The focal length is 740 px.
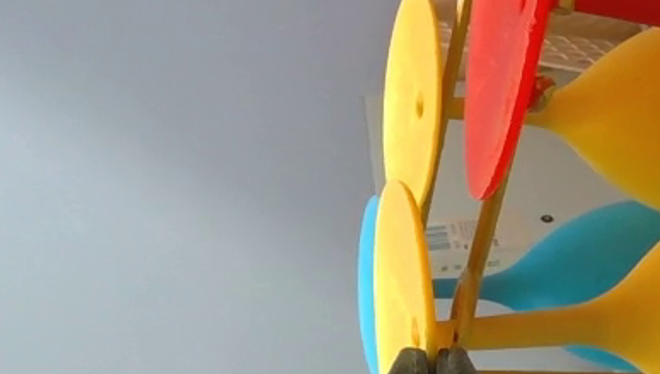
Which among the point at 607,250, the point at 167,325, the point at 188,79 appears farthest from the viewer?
the point at 167,325

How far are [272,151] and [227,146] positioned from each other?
42mm

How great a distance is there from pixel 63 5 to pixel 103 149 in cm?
12.7

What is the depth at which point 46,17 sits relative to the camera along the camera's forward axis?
0.715m

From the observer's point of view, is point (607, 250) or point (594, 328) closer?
point (594, 328)

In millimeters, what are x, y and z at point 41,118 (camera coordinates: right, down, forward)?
(-259, -59, 733)

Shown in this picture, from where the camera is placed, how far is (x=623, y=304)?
16.4cm

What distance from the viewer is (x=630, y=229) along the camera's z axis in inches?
11.30

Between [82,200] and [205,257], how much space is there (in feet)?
0.406

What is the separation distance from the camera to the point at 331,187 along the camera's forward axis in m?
0.751

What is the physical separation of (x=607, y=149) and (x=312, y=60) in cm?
49.8

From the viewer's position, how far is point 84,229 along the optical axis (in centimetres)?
75.4

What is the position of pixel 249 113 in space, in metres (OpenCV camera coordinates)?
(-0.073, -0.067, 0.735)

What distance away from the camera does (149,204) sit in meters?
0.751

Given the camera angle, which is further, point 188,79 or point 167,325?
point 167,325

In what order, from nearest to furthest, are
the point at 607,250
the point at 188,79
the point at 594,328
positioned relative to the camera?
the point at 594,328
the point at 607,250
the point at 188,79

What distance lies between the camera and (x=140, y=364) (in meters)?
0.784

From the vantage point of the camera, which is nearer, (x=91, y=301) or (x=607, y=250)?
(x=607, y=250)

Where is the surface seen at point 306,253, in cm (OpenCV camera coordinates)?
(-2.2, 6.9, 76.5)

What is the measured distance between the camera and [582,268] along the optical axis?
286 millimetres

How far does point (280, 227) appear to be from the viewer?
2.489 feet

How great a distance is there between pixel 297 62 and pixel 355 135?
0.087 metres

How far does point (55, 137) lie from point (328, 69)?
25.9cm
